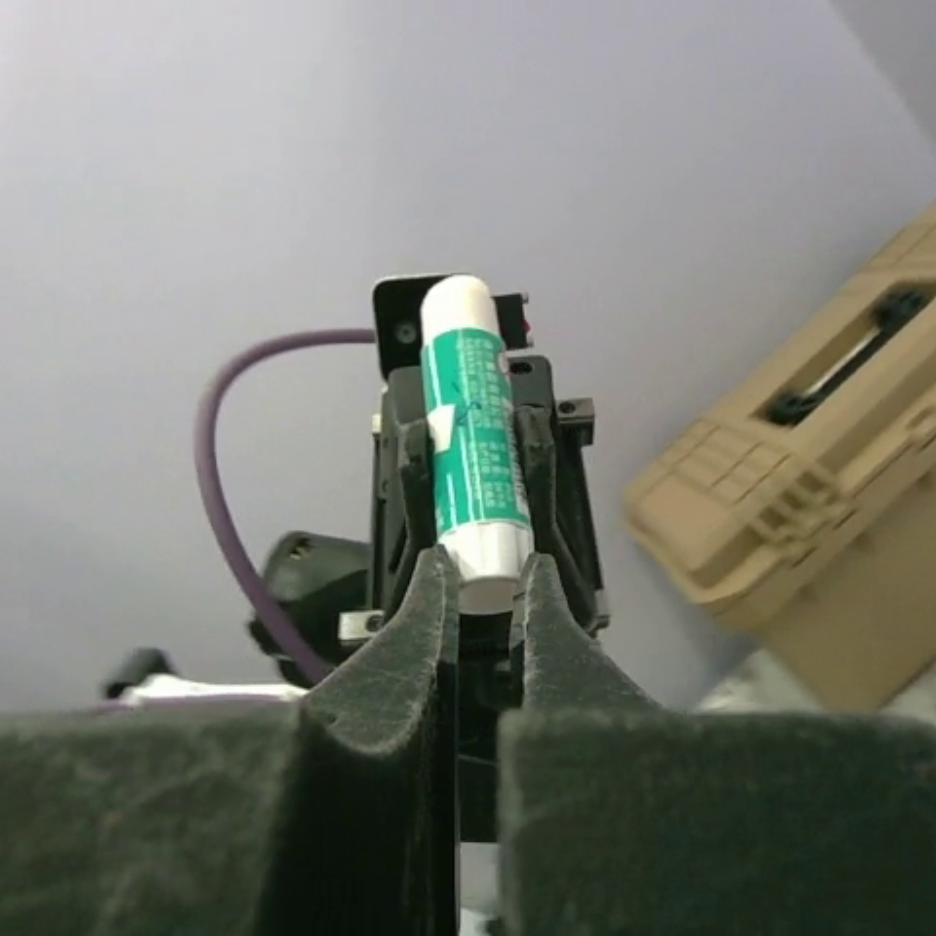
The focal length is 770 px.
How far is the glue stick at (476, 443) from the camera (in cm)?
15.4
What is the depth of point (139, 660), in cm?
44.1
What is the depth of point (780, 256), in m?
0.756
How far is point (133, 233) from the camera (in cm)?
64.0
